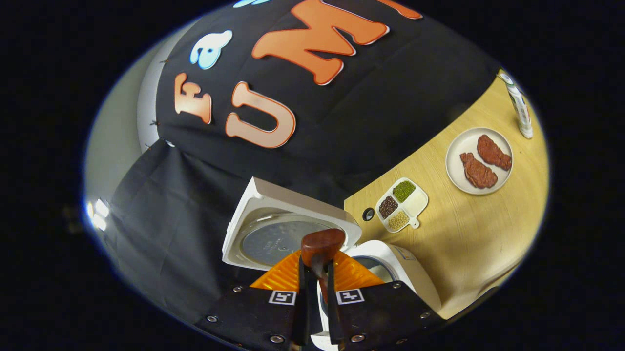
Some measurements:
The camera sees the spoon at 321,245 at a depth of 9.8 centimeters.
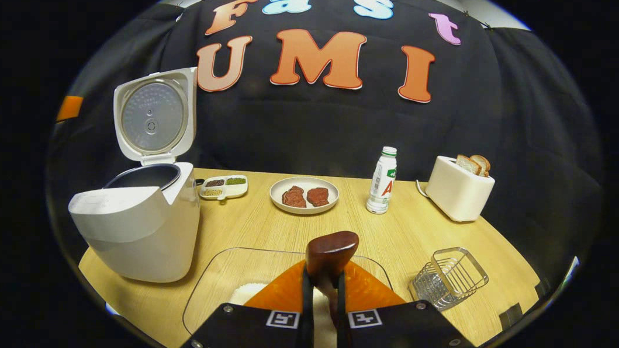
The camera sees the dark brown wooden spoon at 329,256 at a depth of 9.4 centimeters.
